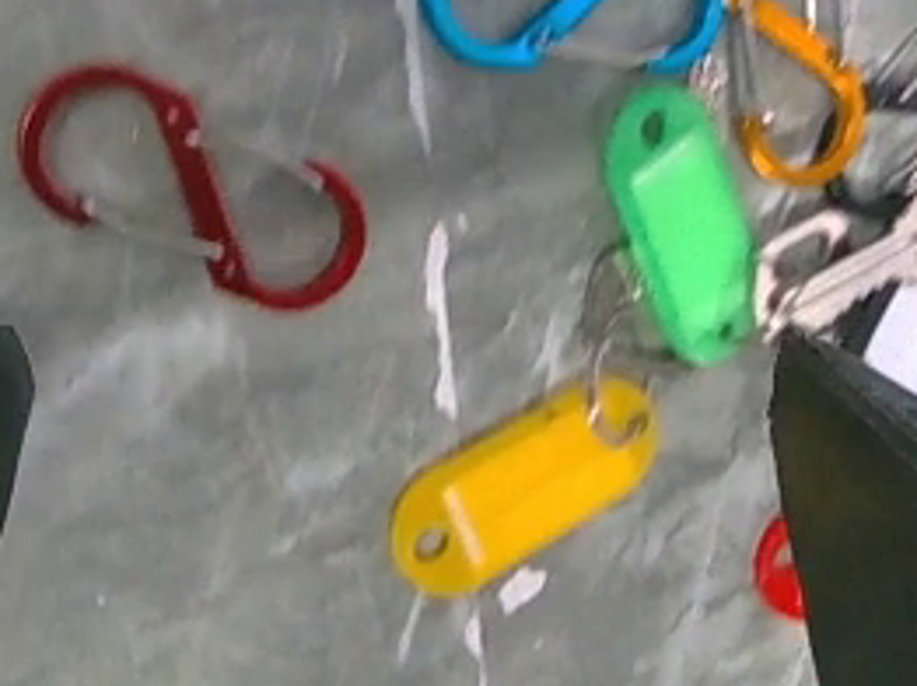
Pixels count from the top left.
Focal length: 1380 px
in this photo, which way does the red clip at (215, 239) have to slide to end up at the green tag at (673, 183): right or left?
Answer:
Right.
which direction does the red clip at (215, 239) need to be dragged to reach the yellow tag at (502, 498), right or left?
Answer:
Right.
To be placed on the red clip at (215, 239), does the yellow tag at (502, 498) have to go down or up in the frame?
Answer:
Up.
